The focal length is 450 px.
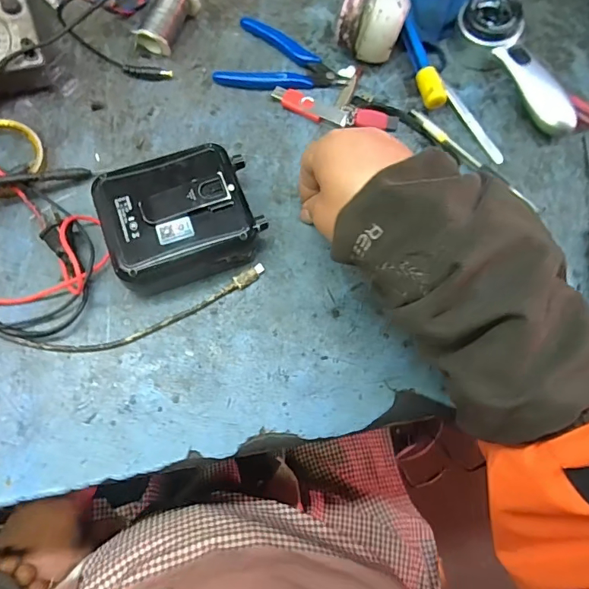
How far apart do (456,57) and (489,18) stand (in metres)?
0.043

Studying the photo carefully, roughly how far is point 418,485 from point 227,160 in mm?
966

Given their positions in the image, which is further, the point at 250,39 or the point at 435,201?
the point at 250,39

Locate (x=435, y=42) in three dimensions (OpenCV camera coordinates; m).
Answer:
(0.144, -0.257, 0.462)

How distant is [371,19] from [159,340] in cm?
32.9

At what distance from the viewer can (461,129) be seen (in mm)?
427

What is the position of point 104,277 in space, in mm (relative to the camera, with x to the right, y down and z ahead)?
(-154, -13, 361)

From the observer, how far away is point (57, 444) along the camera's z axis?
0.318m

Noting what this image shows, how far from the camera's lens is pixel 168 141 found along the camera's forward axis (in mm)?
408

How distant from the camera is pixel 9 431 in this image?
31.9cm

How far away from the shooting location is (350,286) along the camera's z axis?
1.225 ft

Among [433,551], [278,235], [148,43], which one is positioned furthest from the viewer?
[433,551]

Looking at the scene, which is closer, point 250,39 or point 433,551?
point 250,39

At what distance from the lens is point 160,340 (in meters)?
0.347

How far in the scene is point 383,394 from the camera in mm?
343

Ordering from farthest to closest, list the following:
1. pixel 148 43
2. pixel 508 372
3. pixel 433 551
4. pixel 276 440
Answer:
1. pixel 433 551
2. pixel 148 43
3. pixel 276 440
4. pixel 508 372

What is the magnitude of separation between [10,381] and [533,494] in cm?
35.7

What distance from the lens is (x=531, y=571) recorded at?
0.289 meters

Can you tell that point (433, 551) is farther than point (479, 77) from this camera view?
Yes

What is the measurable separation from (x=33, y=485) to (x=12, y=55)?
0.346 m

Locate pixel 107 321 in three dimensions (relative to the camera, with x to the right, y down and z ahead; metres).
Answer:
(-0.146, 0.021, 0.350)

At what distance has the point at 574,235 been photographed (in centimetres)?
40.0

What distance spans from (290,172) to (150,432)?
24.5 cm
